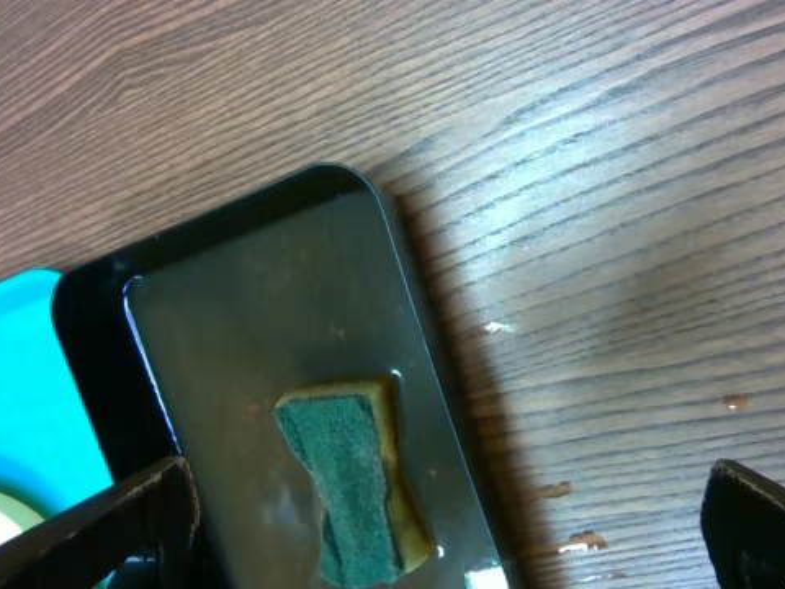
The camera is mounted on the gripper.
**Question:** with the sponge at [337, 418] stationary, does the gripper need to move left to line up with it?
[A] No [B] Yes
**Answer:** [B]

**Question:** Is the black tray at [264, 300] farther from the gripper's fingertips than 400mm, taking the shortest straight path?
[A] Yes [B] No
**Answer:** [B]

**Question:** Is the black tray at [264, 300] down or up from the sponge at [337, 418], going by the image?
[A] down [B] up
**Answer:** [B]

